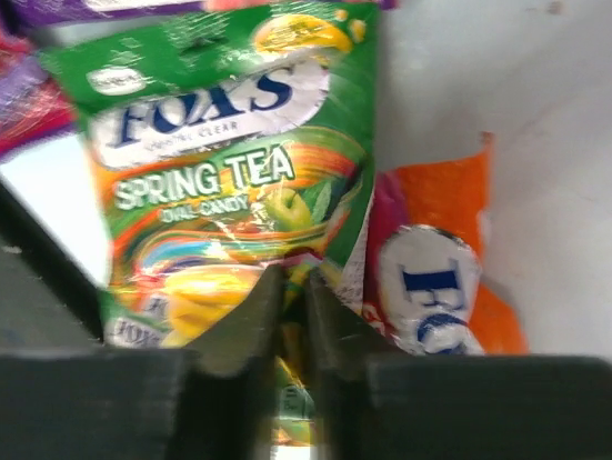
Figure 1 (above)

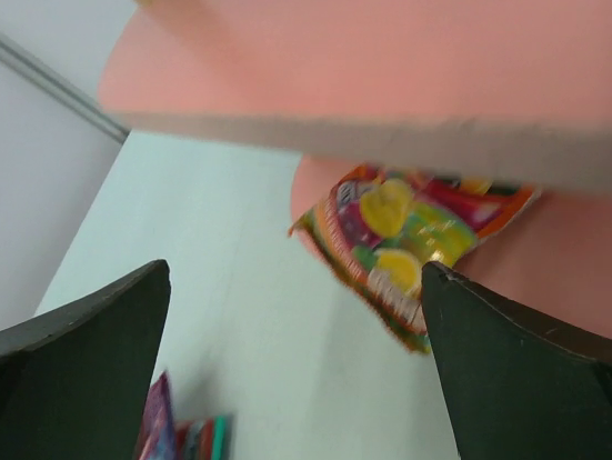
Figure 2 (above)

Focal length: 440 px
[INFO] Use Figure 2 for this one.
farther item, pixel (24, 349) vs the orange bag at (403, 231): orange bag at (403, 231)
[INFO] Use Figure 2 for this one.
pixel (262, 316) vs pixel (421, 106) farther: pixel (262, 316)
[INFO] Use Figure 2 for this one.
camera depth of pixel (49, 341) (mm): 80
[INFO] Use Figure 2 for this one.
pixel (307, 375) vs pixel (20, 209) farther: pixel (20, 209)
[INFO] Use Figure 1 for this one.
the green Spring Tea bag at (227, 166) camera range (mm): 143
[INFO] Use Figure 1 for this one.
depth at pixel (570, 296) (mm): 168
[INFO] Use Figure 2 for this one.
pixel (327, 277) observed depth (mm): 325
